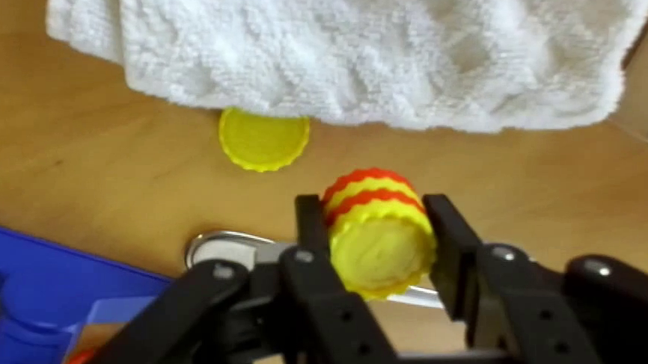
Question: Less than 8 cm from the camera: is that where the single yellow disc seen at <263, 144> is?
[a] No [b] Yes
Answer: [a] No

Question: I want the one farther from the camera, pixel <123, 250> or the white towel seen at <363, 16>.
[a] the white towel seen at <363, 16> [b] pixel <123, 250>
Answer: [b] pixel <123, 250>

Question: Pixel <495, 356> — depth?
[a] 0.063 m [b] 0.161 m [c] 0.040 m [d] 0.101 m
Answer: [d] 0.101 m

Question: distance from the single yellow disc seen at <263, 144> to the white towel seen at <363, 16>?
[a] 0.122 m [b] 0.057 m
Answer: [b] 0.057 m

